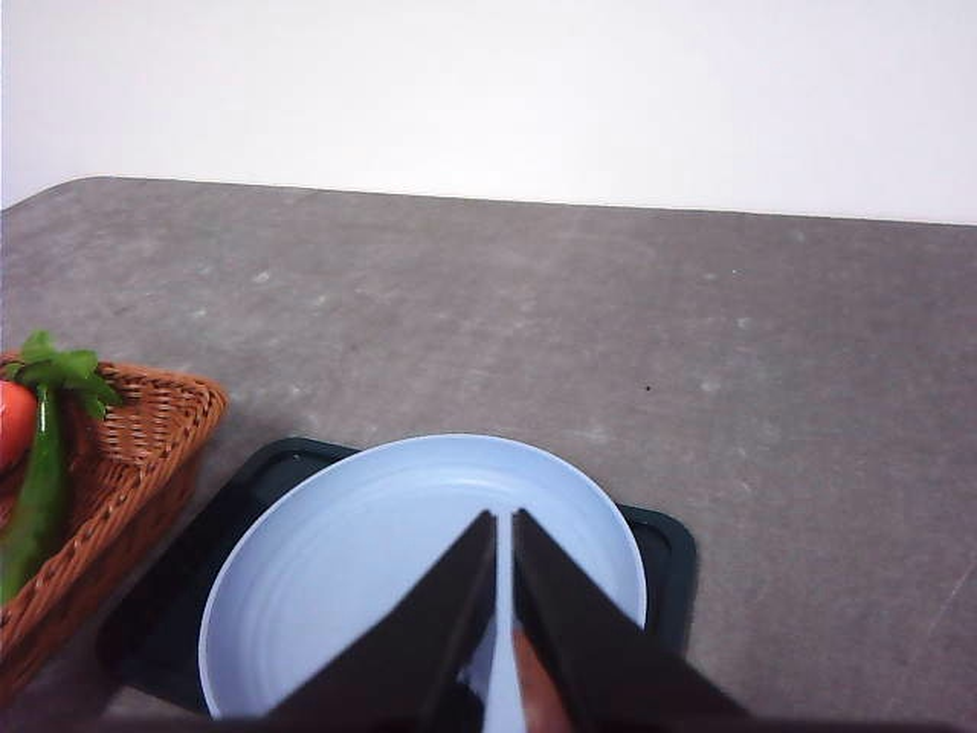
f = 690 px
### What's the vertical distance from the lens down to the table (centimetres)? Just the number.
29.5

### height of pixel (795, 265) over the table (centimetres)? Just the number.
0.0

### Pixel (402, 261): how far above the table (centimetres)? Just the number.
0.0

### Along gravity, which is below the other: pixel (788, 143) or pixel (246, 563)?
pixel (246, 563)

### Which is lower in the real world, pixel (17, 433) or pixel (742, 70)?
pixel (17, 433)

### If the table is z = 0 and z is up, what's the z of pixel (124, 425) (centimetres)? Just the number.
3.2

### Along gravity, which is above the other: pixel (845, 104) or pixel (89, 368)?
pixel (845, 104)

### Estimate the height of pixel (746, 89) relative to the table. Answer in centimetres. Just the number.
11.1

